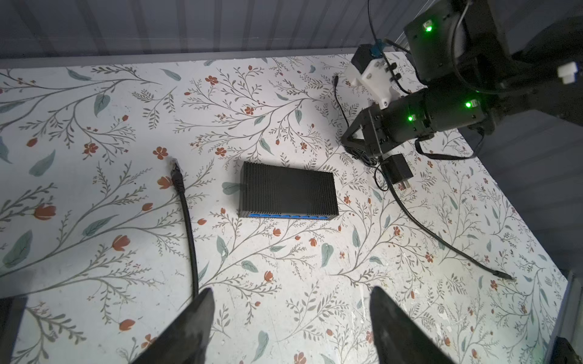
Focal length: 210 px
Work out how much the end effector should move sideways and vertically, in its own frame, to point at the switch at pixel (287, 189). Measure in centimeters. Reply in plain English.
In the end effector's frame, pointing the fingers straight at the switch at pixel (287, 189) calls for a shift of 0.3 centimeters to the left and 5.0 centimeters down.

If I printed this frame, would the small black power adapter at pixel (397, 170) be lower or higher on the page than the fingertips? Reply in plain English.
The small black power adapter at pixel (397, 170) is higher in the frame.

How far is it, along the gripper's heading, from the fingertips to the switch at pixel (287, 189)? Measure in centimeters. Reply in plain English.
Along the tool axis, the switch at pixel (287, 189) sits beyond the tool tip by 19.2 centimeters.

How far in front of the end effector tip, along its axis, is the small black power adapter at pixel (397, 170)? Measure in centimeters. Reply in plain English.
The approach-axis offset between the TCP and the small black power adapter at pixel (397, 170) is 29.3 centimeters.

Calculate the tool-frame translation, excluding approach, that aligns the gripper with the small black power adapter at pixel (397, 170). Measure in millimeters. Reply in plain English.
The sideways and vertical offset from the gripper's axis to the small black power adapter at pixel (397, 170) is 205 millimeters to the right and 68 millimeters down.

